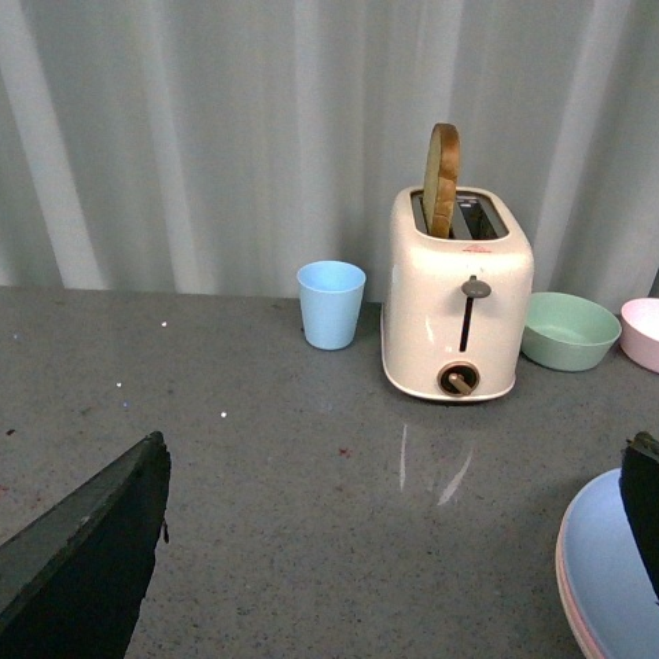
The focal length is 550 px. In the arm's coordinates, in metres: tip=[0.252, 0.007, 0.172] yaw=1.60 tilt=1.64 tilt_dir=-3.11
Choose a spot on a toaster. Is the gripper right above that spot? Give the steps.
Toaster: pixel (459, 288)
Where the gripper would land: below the image
Gap right in the image ~ 0.097 m
Gap up in the image ~ 0.372 m
Image right, in the arm's axes = (cos(yaw), sin(yaw)) = (cos(1.60), sin(1.60)) = (-0.029, 1.000)
Image up, in the arm's axes = (-sin(yaw), cos(yaw)) = (-1.000, -0.029)
Move = gap right * image right + gap up * image up = 0.097 * (-0.029, 1.000) + 0.372 * (-1.000, -0.029) = (-0.375, 0.086) m
Goal = tip + move = (0.252, 0.007) + (-0.375, 0.086) = (-0.123, 0.093) m
Distance to move = sqrt((-0.375)**2 + 0.086**2) = 0.385 m
Lined up (within 0.02 m)? 0.385 >= 0.02, so no
